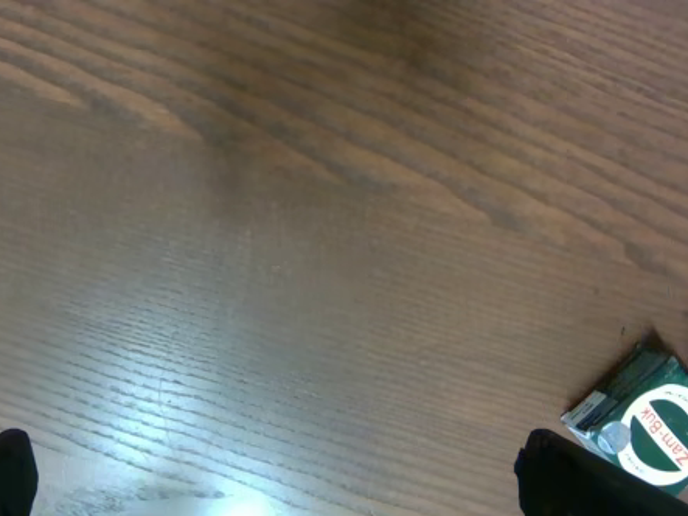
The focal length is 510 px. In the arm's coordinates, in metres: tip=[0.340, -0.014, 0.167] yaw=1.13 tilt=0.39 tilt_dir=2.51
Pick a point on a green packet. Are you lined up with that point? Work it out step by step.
Green packet: at (649, 421)
Going straight down, the gripper lands at: (242, 321)
Offset right in the image: about 0.216 m
Offset up in the image: about -0.051 m
Image right, in the arm's axes = (cos(yaw), sin(yaw)) = (cos(1.13), sin(1.13)) = (0.427, 0.904)
Image up, in the arm's axes = (-sin(yaw), cos(yaw)) = (-0.904, 0.427)
Move = offset right * image right + offset up * image up = 0.216 * (0.427, 0.904) + (-0.051) * (-0.904, 0.427) = (0.138, 0.173) m
Goal = tip + move = (0.340, -0.014) + (0.138, 0.173) = (0.478, 0.159) m
Length of the move = sqrt(0.138^2 + 0.173^2) = 0.221 m
Lined up (within 0.02 m)? 0.221 >= 0.02, so no
